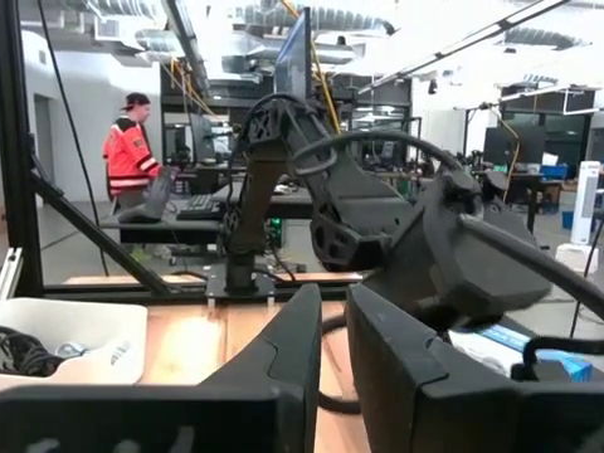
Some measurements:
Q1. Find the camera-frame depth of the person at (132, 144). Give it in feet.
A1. Roughly 11.8 feet from the viewpoint.

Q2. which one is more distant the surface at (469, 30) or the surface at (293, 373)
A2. the surface at (469, 30)

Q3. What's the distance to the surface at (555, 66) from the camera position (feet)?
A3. Around 16.1 feet.

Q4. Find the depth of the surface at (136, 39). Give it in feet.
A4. Looks like 15.4 feet.

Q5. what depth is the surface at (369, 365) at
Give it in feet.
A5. Roughly 0.3 feet.

